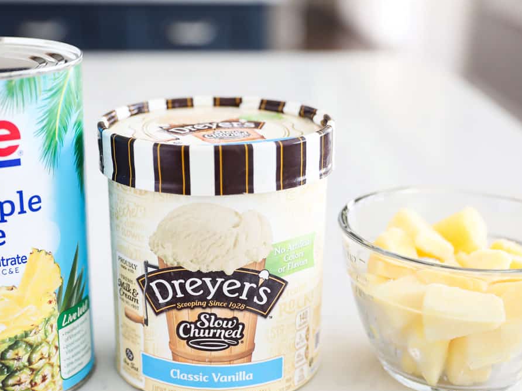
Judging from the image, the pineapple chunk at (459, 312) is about 4.1 centimetres long.
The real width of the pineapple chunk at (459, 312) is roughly 2.4 centimetres.
